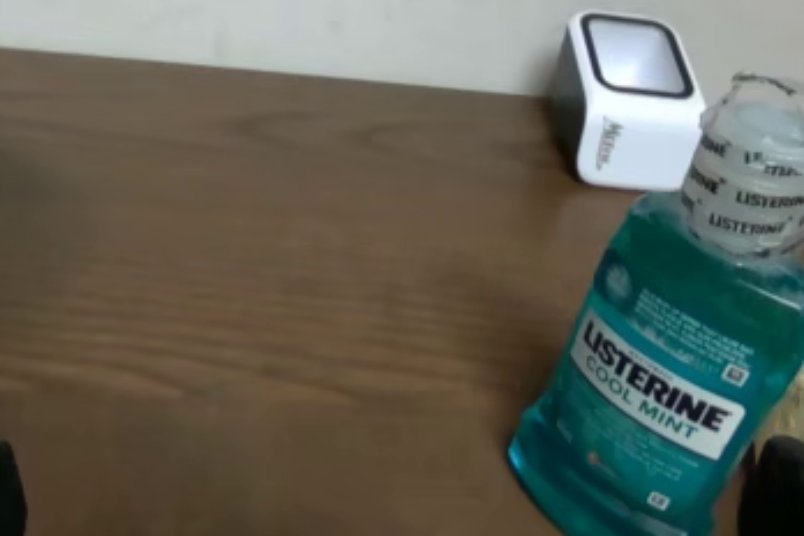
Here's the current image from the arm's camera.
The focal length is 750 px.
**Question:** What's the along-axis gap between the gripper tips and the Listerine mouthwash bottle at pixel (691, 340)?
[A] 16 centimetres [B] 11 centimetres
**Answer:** B

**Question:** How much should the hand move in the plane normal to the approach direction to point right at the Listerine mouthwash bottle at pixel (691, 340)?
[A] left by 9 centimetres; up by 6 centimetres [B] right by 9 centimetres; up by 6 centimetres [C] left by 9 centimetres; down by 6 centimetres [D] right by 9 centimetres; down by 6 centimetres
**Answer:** D

